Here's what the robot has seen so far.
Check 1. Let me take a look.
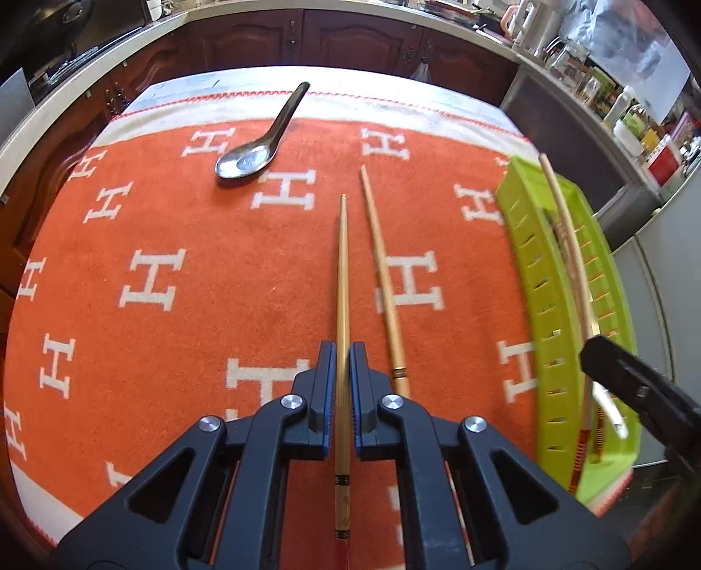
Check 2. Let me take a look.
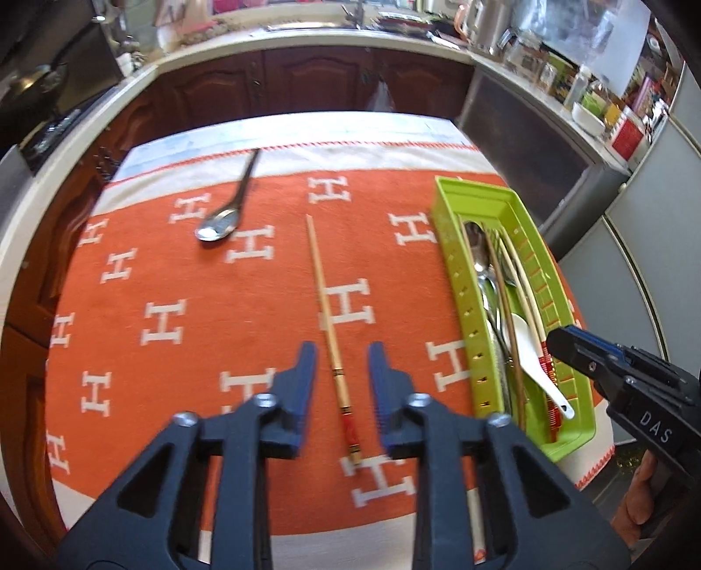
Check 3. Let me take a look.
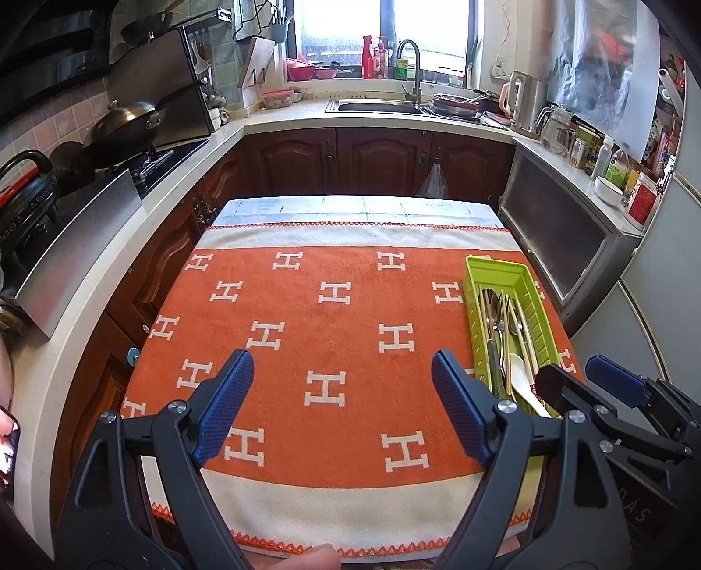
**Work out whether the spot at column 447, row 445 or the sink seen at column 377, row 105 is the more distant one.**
the sink seen at column 377, row 105

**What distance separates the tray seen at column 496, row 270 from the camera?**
15.2 inches

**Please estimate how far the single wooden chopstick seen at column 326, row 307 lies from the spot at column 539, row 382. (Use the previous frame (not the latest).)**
8.1 inches

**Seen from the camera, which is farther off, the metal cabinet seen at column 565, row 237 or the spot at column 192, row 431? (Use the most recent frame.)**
the metal cabinet seen at column 565, row 237

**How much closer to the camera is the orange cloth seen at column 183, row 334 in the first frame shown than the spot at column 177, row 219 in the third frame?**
15.8 inches

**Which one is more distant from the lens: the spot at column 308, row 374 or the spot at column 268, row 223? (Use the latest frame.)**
the spot at column 268, row 223

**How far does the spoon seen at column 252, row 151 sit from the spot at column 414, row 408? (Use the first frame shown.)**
8.6 inches

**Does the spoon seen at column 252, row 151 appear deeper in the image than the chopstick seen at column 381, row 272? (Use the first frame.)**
yes

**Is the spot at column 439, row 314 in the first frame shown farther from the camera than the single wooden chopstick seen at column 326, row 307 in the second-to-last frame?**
no

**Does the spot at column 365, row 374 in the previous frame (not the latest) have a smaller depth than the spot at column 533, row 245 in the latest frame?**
yes

